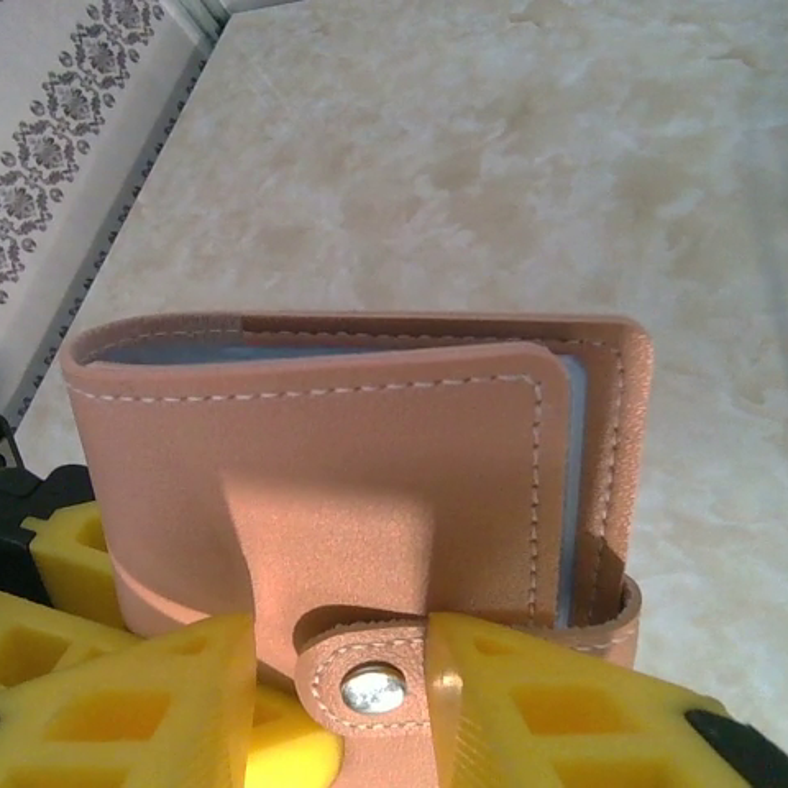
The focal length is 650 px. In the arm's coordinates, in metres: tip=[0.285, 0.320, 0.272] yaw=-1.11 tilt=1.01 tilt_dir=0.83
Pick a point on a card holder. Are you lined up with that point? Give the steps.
Card holder: at (355, 476)
Where the gripper would land if lowered vertically: (620, 694)
Error right in the image ≈ 0.012 m (measured in the arm's xy plane; from this camera angle, the point appears left of the landing spot)
Error up in the image ≈ 0.019 m
Image right, in the arm's axes = (cos(yaw), sin(yaw)) = (cos(-1.11), sin(-1.11)) = (0.445, -0.896)
Image up, in the arm's axes = (-sin(yaw), cos(yaw)) = (0.896, 0.445)
Move = error right · image right + error up · image up = 0.012 · (0.445, -0.896) + 0.019 · (0.896, 0.445) = (0.022, -0.002) m
Target = tip + move = (0.285, 0.320) + (0.022, -0.002) = (0.307, 0.318) m
Length of the move = √(0.022² + (-0.002)²) = 0.022 m
Lined up (within 0.02 m)? 0.022 ≥ 0.02, so no
